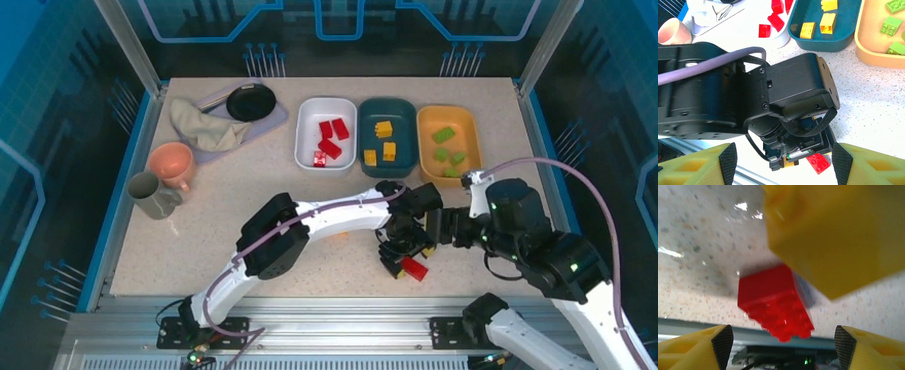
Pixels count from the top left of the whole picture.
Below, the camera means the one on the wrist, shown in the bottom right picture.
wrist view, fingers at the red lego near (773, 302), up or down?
Up.

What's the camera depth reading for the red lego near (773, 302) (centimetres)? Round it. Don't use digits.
Eight centimetres.

